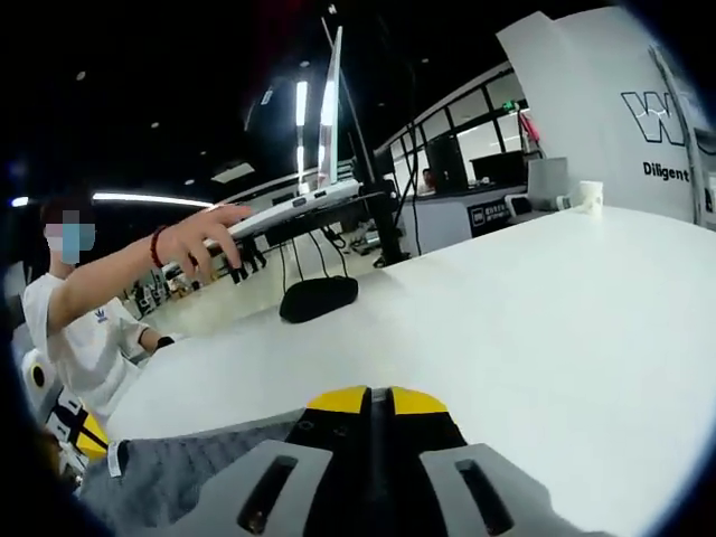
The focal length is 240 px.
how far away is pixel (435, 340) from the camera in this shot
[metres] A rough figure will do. 0.17 metres
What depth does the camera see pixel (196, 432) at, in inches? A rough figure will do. 4 inches
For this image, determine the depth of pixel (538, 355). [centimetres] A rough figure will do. 12 centimetres
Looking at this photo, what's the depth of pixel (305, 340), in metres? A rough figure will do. 0.22 metres
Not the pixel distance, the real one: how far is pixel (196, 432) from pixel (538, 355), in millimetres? 246 millimetres
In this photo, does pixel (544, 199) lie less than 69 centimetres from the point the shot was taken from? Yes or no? no
